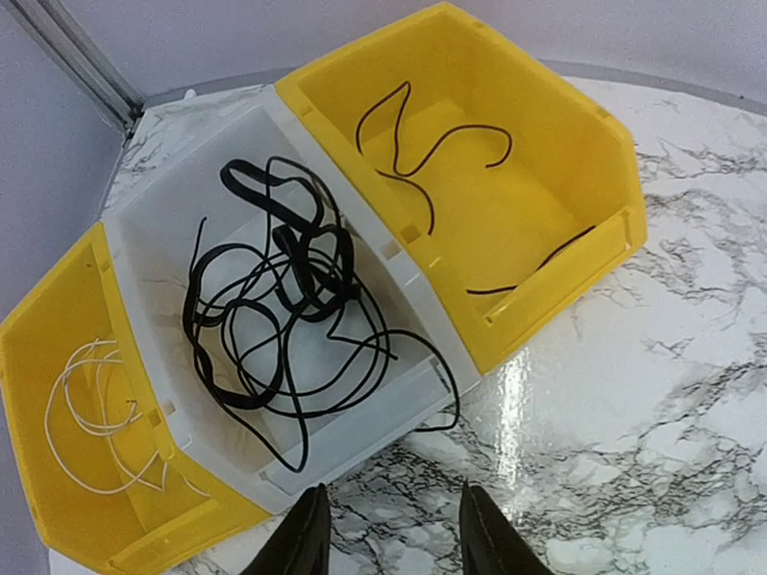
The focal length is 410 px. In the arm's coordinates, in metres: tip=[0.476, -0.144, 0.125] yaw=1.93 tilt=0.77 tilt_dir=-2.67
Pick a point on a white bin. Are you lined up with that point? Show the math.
White bin: at (150, 256)
Where the gripper would land, going straight down: (421, 467)
Error right in the image ≈ -0.146 m
Error up in the image ≈ 0.109 m
Image right, in the arm's axes = (cos(yaw), sin(yaw)) = (cos(1.93), sin(1.93)) = (-0.352, 0.936)
Image up, in the arm's axes = (-sin(yaw), cos(yaw)) = (-0.936, -0.352)
Move = error right × image right + error up × image up = -0.146 × (-0.352, 0.936) + 0.109 × (-0.936, -0.352) = (-0.051, -0.175) m
Target = tip + move = (0.476, -0.144) + (-0.051, -0.175) = (0.425, -0.319) m
Distance to move = √((-0.051)² + (-0.175)²) = 0.182 m
Lined up (within 0.02 m)? 0.182 ≥ 0.02, so no
